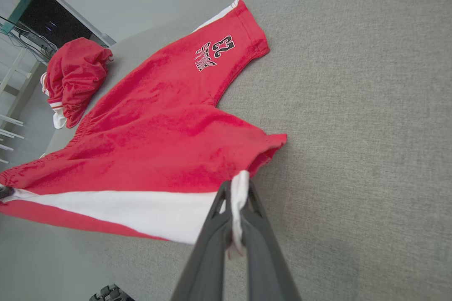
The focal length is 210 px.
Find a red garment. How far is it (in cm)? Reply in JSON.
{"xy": [77, 70], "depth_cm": 39.2}
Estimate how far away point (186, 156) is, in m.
0.221
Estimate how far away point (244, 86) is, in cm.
23.8
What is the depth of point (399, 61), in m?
0.172
